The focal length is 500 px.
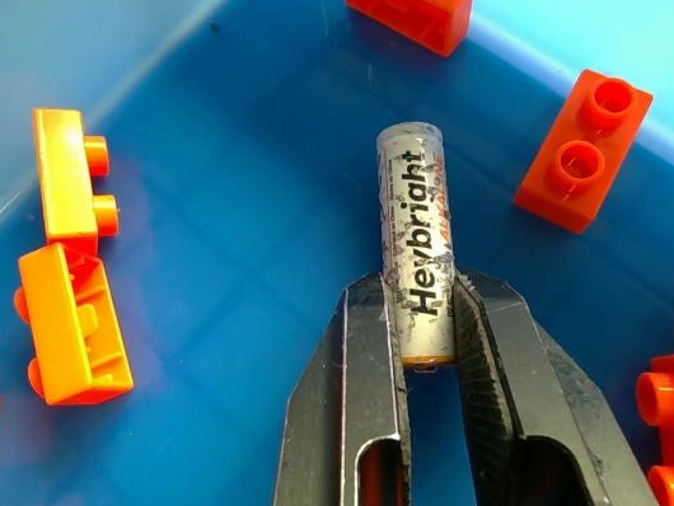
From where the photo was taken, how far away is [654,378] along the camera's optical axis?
9.6 centimetres

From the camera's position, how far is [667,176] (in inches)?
4.67

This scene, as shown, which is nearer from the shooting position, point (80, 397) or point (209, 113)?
point (80, 397)

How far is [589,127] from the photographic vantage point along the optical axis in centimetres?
11.1

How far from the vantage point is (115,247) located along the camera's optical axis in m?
0.13

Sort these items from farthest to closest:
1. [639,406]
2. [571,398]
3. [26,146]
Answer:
[26,146] > [639,406] > [571,398]

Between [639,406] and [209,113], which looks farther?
[209,113]

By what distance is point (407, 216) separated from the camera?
4.03 inches

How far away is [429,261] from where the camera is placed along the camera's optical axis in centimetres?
9.6

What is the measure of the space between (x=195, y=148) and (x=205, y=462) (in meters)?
0.08

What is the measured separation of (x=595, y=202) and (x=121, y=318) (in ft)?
0.37

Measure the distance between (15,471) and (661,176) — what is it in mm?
167

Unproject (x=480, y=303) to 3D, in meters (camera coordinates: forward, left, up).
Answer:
(0.081, -0.023, -0.008)

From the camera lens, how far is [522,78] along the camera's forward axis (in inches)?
5.10

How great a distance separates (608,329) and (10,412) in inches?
5.48

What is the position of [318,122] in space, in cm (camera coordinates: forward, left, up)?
(13.3, 0.5, 3.5)

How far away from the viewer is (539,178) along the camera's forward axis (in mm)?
112

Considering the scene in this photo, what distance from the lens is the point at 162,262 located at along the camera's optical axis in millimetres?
126

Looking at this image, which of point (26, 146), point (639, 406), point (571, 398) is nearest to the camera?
point (571, 398)

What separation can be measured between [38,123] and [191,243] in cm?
4.4

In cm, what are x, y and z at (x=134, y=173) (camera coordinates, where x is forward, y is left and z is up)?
(13.4, 5.4, 2.1)

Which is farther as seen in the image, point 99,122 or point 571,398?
point 99,122

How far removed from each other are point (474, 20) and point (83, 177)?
109 millimetres
